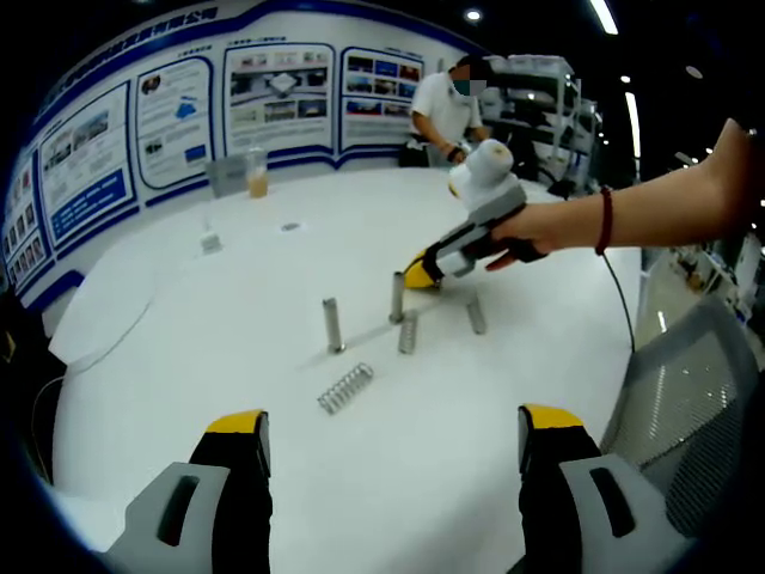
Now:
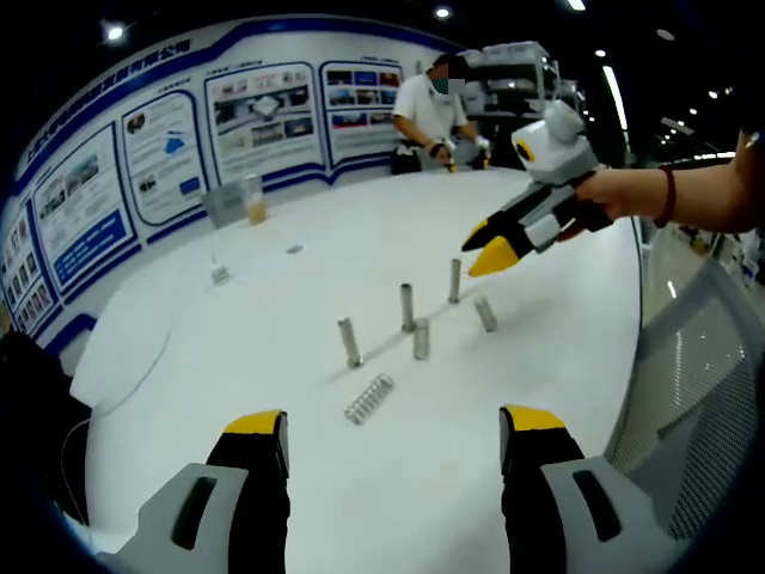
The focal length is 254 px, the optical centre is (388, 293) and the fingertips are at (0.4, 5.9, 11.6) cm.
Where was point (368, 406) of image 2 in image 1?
[343, 396]
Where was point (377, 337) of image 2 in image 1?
[361, 324]
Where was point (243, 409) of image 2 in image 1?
[220, 396]
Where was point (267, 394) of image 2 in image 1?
[244, 372]
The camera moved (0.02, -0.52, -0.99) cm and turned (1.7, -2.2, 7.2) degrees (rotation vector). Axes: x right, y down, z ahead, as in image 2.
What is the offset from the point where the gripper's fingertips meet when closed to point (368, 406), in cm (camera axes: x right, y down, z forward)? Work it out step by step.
Match in image 1: (343, 396)
Lens distortion: small
Without the rotation = (343, 396) rotated by (-1.7, 2.2, -7.2) degrees = (366, 409)
Disparity in y = 409 − 406 = 3 px, too small to triangulate
Depth ≈ 20.7 cm
Right of the camera ≈ -1.8 cm
Down from the camera ≈ 10.0 cm
From the fingertips = (right, down, depth) − fingertips = (-1.8, 10.0, 20.7) − (0.4, 5.9, 11.6) = (-2.2, 4.1, 9.1) cm
Would the fingertips close on that exact spot? no
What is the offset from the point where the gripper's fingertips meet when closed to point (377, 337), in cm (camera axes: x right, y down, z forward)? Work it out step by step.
Match in image 1: (361, 324)
Lens distortion: small
Without the rotation = (361, 324) rotated by (-1.7, 2.2, -7.2) degrees = (375, 334)
Disparity in y = 334 − 337 = -3 px, too small to triangulate
Depth ≈ 28.3 cm
Right of the camera = (x − centre x) × depth ÷ focal length = (377 − 388) × 28.3 ÷ 254 = -1.2 cm
Down from the camera = (y − centre y) × depth ÷ focal length = (337 − 293) × 28.3 ÷ 254 = 4.9 cm
From the fingertips = (right, down, depth) − fingertips = (-1.2, 4.9, 28.3) − (0.4, 5.9, 11.6) = (-1.6, -1.0, 16.7) cm
Would the fingertips close on that exact spot? no
